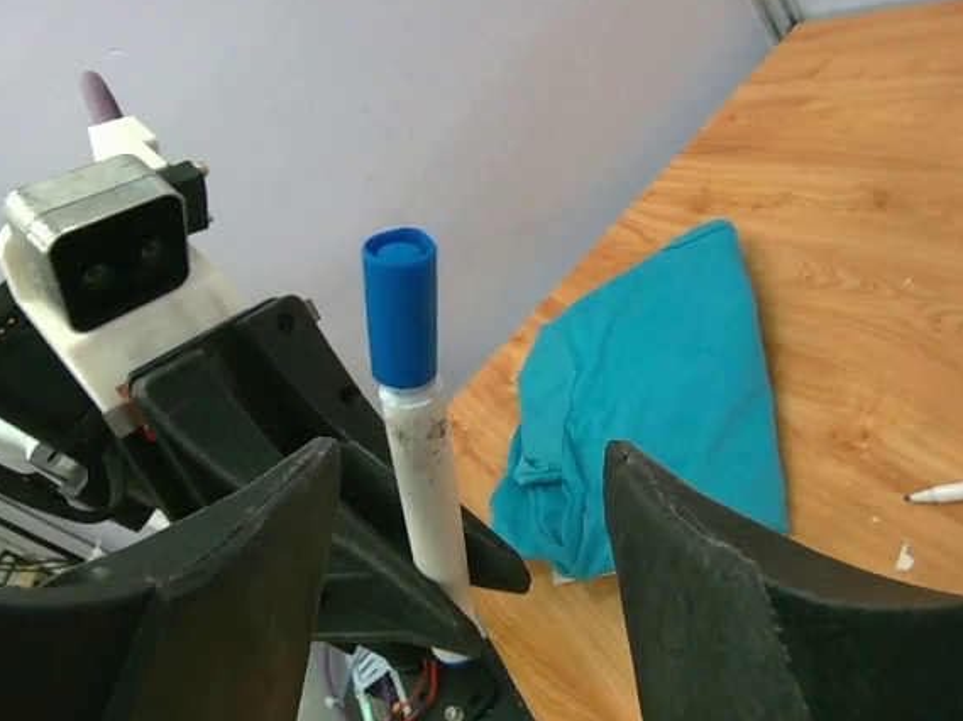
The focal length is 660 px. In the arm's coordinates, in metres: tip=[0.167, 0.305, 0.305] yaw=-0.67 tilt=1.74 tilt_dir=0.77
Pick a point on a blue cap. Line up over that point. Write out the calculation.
Blue cap: at (400, 256)
Going straight down, the gripper lands at: (447, 453)
Error right in the picture ≈ 0.022 m (measured in the arm's xy plane; from this camera angle, the point appears left of the landing spot)
Error up in the picture ≈ 0.007 m
Picture right, in the arm's axes = (cos(yaw), sin(yaw)) = (cos(-0.67), sin(-0.67)) = (0.784, -0.621)
Picture up, in the arm's axes = (-sin(yaw), cos(yaw)) = (0.621, 0.784)
Move = error right × picture right + error up × picture up = 0.022 × (0.784, -0.621) + 0.007 × (0.621, 0.784) = (0.022, -0.008) m
Goal = tip + move = (0.167, 0.305) + (0.022, -0.008) = (0.189, 0.297) m
Length of the move = √(0.022² + (-0.008)²) = 0.023 m
Lined up already (within 0.02 m)? 0.023 ≥ 0.02, so no
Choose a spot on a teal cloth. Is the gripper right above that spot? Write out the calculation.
Teal cloth: at (652, 363)
Going straight down, the gripper lands at: (447, 453)
Error right in the picture ≈ -0.018 m (measured in the arm's xy plane; from this camera angle, the point appears right of the landing spot)
Error up in the picture ≈ 0.319 m
Picture right, in the arm's axes = (cos(yaw), sin(yaw)) = (cos(-0.67), sin(-0.67)) = (0.784, -0.621)
Picture up, in the arm's axes = (-sin(yaw), cos(yaw)) = (0.621, 0.784)
Move = error right × picture right + error up × picture up = -0.018 × (0.784, -0.621) + 0.319 × (0.621, 0.784) = (0.184, 0.261) m
Goal = tip + move = (0.167, 0.305) + (0.184, 0.261) = (0.351, 0.566) m
Length of the move = √(0.184² + 0.261²) = 0.319 m
Lined up (within 0.02 m)? 0.319 ≥ 0.02, so no
